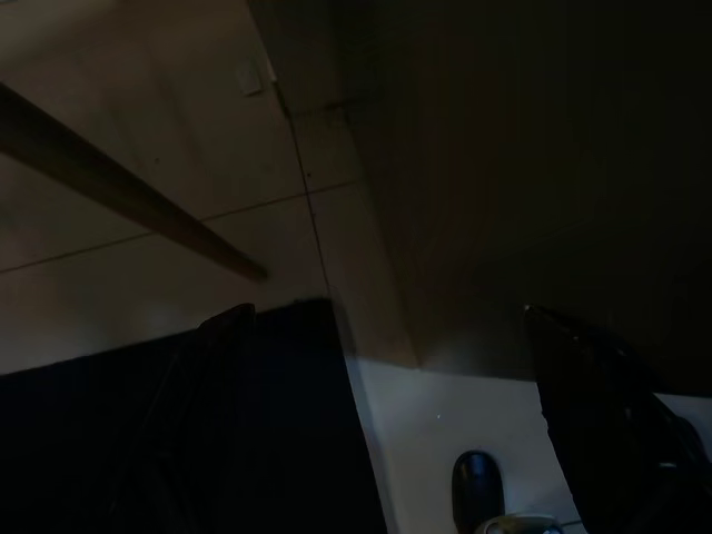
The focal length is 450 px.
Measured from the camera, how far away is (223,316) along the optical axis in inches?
3.87

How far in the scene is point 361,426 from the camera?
23.16 inches

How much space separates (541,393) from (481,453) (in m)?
0.525

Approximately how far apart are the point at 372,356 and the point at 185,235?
1.043ft

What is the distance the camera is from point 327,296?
2.010 feet

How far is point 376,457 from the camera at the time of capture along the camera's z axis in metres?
0.583

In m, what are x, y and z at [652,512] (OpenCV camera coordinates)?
(0.047, 0.038, 0.069)

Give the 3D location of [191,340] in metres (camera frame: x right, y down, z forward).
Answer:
(-0.033, 0.014, 0.088)

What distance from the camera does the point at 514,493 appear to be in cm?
55.3

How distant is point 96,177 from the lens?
264 mm

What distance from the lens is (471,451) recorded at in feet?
1.876

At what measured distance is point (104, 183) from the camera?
0.890 feet

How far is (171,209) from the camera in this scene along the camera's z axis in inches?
13.71

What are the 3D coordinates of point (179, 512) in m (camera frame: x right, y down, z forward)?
(-0.028, 0.038, 0.068)
